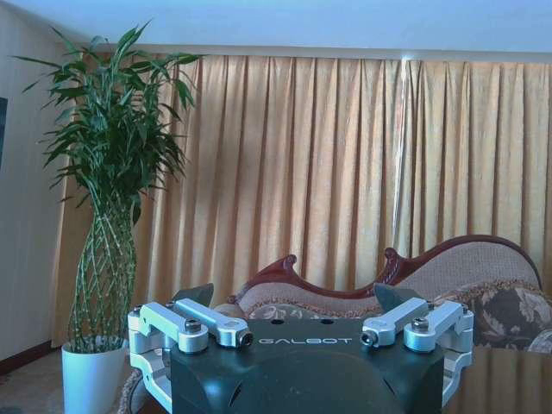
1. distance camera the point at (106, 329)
188 cm.
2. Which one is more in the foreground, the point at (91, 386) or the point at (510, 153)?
The point at (91, 386).
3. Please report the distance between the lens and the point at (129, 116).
183 cm.
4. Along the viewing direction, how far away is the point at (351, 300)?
184 cm.
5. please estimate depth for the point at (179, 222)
255 cm.
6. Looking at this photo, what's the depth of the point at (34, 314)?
240 cm.
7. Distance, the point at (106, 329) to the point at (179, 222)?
91 cm.
